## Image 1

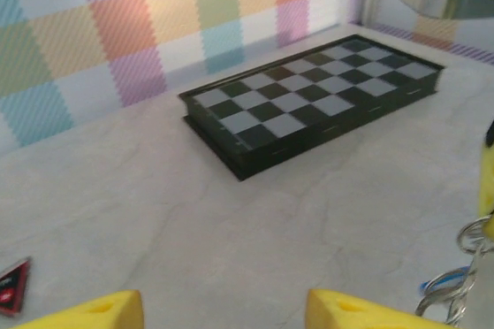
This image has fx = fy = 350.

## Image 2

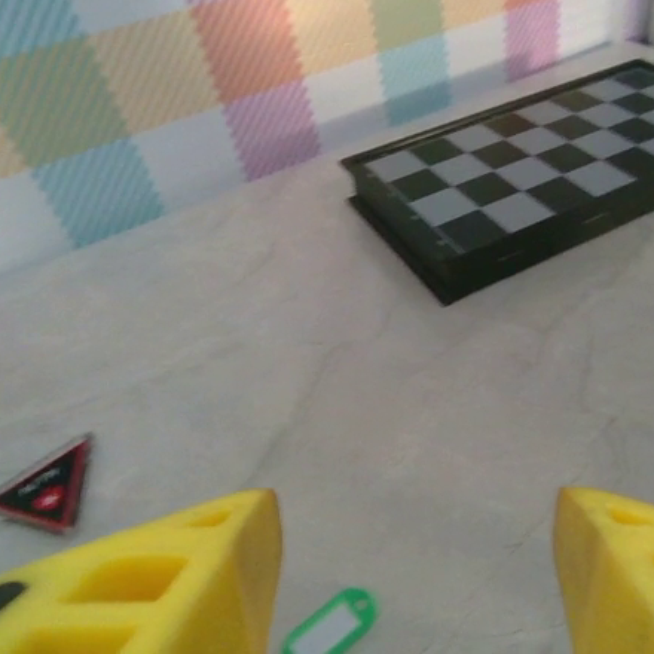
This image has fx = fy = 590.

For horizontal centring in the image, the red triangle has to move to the right.
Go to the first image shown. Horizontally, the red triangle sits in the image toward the left.
